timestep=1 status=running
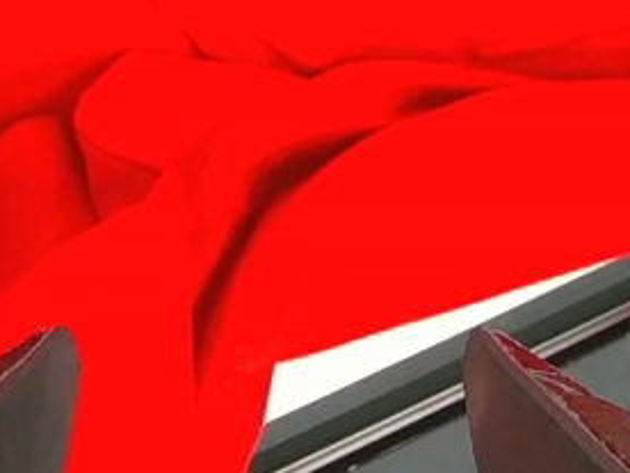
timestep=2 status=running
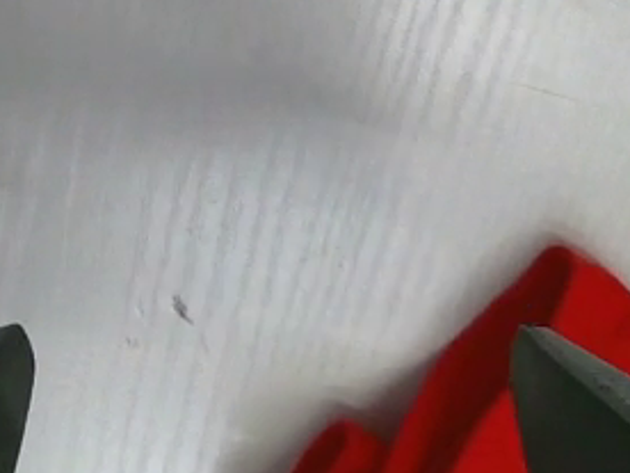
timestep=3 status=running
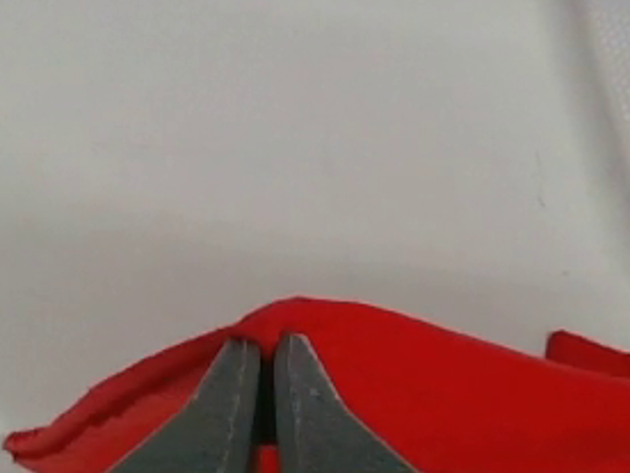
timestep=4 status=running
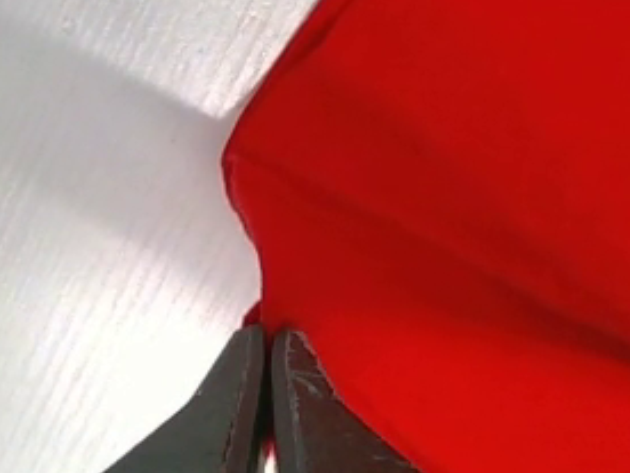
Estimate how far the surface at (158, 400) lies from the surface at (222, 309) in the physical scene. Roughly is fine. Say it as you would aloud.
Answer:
Three centimetres
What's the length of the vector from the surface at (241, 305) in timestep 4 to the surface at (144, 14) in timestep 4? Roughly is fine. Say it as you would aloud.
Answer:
Eight centimetres
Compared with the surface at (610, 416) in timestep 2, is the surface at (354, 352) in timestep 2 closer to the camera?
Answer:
No
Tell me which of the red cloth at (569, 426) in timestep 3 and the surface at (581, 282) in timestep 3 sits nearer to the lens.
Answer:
The red cloth at (569, 426) in timestep 3
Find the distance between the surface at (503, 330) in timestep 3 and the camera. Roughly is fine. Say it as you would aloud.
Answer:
Seventy-four centimetres
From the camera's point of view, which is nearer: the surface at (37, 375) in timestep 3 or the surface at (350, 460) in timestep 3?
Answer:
The surface at (350, 460) in timestep 3
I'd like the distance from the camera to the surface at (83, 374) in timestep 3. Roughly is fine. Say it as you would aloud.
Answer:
Fifty-seven centimetres
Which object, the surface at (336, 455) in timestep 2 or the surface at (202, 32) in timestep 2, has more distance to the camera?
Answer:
The surface at (336, 455) in timestep 2
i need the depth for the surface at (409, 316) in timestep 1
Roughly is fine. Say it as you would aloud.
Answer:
Thirty-five centimetres
